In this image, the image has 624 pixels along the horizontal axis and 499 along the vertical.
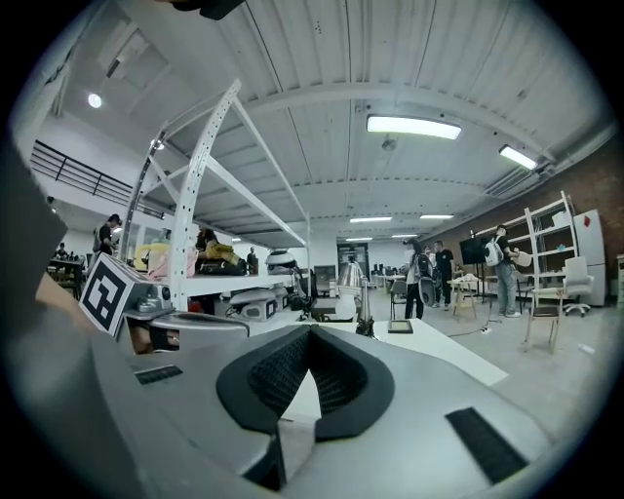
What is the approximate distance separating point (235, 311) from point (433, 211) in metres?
6.01

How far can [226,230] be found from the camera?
4.109 ft

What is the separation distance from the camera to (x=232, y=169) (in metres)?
0.99

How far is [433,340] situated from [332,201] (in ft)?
12.11

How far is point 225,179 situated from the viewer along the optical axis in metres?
0.51

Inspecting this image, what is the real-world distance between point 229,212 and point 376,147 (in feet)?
7.50

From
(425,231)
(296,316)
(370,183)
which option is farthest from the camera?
(425,231)

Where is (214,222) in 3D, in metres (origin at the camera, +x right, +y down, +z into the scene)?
(-0.769, -0.204, 1.017)

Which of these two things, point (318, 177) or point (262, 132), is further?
point (318, 177)

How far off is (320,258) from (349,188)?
2799 mm

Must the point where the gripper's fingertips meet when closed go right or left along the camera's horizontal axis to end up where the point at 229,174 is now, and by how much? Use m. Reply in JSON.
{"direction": "left", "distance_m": 0.338}

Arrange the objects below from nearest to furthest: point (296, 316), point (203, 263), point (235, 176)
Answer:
point (203, 263)
point (235, 176)
point (296, 316)

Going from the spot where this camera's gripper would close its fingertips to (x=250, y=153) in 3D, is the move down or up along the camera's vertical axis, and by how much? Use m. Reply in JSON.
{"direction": "up", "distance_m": 0.705}

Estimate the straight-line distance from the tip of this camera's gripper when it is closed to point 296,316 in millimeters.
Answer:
1420

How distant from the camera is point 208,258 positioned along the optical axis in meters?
0.87

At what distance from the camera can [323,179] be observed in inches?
111.55

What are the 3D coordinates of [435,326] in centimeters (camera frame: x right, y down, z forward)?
(205.6, 129.6, 186.2)

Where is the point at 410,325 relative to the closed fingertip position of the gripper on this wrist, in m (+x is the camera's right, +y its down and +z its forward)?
(0.486, 0.318, 0.482)

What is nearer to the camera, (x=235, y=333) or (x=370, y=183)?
(x=235, y=333)

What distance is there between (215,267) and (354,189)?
2.90 meters

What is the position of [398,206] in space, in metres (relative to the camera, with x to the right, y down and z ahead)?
(2.582, -1.281, 3.962)

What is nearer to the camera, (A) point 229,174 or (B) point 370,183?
(A) point 229,174

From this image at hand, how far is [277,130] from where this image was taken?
1623 mm

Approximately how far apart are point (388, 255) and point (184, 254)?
5.89 m

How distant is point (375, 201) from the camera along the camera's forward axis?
3.72 meters

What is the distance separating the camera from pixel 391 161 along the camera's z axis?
7.173 feet

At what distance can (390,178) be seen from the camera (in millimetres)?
2699
